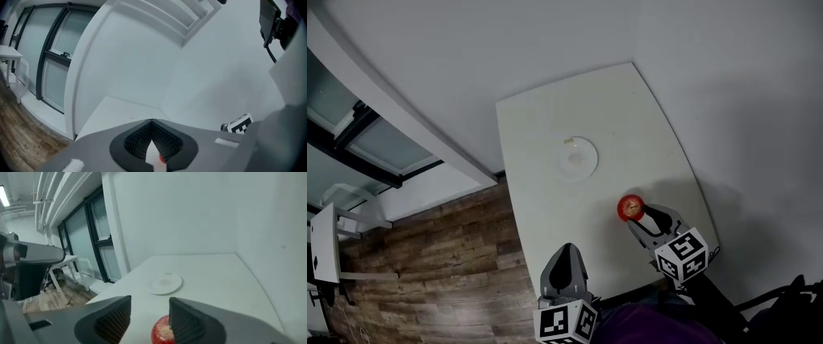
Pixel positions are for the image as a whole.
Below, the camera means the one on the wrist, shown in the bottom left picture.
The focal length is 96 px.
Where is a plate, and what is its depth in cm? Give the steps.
Position in the image: (165, 284)
Endpoints: (146, 283), (182, 283)
Size in the image = 182 - 146 = 36 px
Actual size: about 14.5 cm
Distance = focal length * actual size / size in the image = 96 * 14.5 / 36 = 38.7 cm
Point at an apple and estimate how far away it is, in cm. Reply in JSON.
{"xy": [163, 337], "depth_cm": 12.5}
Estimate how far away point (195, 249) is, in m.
0.620
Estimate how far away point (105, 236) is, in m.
1.568
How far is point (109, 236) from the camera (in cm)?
150.3
